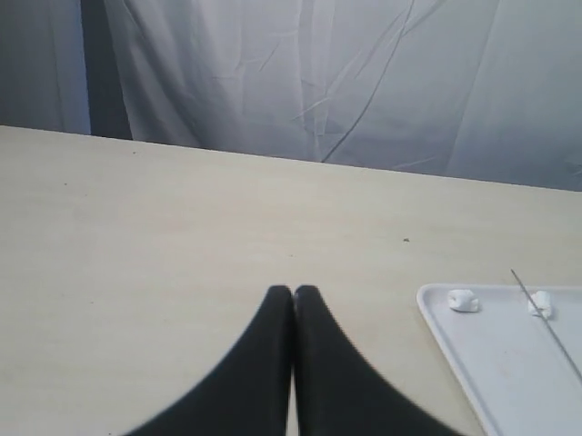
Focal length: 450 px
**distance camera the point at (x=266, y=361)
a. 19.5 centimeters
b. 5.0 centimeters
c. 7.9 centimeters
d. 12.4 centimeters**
c. 7.9 centimeters

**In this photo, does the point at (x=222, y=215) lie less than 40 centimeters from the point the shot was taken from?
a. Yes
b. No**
b. No

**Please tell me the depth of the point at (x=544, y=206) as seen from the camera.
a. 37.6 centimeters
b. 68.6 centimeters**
b. 68.6 centimeters

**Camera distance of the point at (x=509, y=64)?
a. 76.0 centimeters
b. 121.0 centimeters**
a. 76.0 centimeters

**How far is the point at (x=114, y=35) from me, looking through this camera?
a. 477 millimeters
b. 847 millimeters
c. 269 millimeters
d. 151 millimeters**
b. 847 millimeters

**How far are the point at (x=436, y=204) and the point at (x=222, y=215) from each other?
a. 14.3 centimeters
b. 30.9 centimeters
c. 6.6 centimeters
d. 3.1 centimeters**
b. 30.9 centimeters

